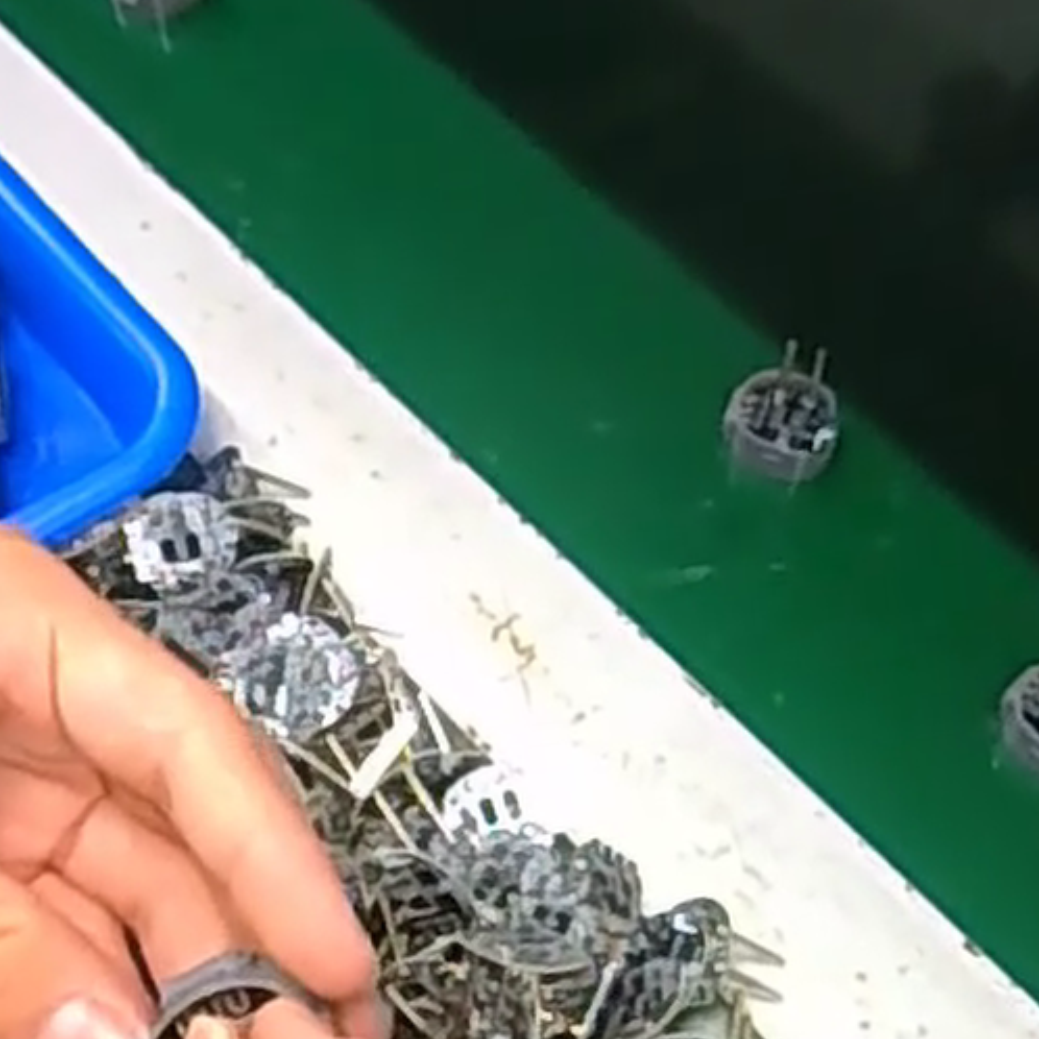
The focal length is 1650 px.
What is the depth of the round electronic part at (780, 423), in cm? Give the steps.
Edge pixels: (791, 341), (791, 488)
Real size ≈ 3.9 cm
Size in the image = 488 − 341 = 147 px
Distance = focal length × real size / size in the image = 1650 × 3.9 / 147 = 43.8 cm
